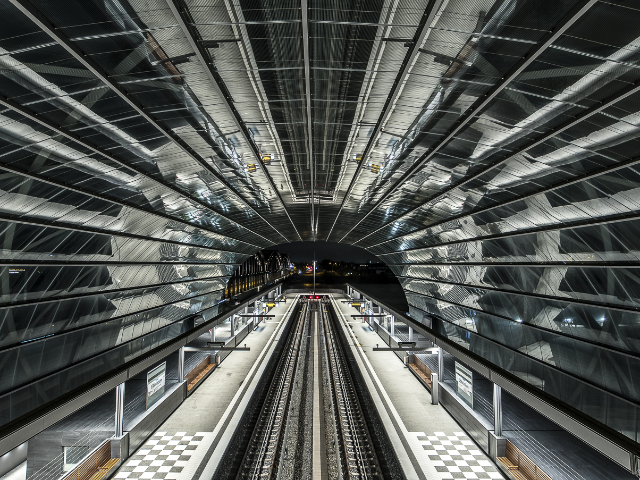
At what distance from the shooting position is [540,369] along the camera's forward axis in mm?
20910

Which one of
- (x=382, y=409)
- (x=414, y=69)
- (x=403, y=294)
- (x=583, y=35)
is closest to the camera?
(x=583, y=35)

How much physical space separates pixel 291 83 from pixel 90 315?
2171cm

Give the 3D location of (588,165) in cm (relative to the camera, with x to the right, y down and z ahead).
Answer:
(943, -265, 1294)

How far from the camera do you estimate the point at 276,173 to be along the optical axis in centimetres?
2151

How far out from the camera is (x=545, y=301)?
74.2 feet

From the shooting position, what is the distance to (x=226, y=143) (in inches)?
600

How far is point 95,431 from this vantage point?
1404cm

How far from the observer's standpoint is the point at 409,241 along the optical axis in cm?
4215

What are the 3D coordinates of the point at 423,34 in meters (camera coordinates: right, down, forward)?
(2.46, -4.90, 8.54)

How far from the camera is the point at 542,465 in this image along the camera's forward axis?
1206 centimetres

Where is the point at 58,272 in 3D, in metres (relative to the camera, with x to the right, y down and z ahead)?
(-15.13, 1.90, 19.53)

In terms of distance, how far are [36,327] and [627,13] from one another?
2572cm

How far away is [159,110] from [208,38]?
3.78m

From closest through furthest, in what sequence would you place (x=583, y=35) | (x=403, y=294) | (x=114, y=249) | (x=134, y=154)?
(x=583, y=35)
(x=134, y=154)
(x=114, y=249)
(x=403, y=294)

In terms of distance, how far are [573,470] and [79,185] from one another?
21.5 metres

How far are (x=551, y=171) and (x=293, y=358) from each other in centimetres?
2085

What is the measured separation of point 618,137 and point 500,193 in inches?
305

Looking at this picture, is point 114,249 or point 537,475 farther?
point 114,249

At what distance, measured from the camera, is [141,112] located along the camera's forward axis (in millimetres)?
10920

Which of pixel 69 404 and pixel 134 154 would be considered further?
pixel 134 154

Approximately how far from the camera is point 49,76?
836 cm

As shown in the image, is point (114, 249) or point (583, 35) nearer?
point (583, 35)
